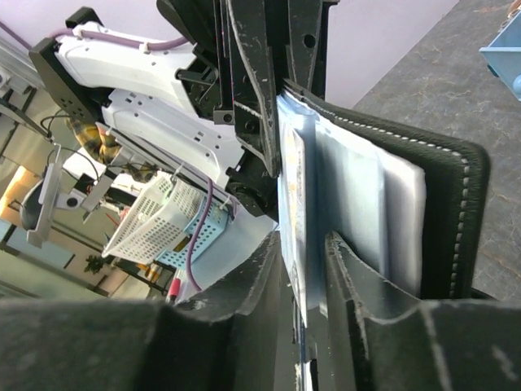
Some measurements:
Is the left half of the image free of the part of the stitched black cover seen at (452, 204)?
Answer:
Yes
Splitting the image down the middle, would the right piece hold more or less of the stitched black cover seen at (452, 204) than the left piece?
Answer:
More
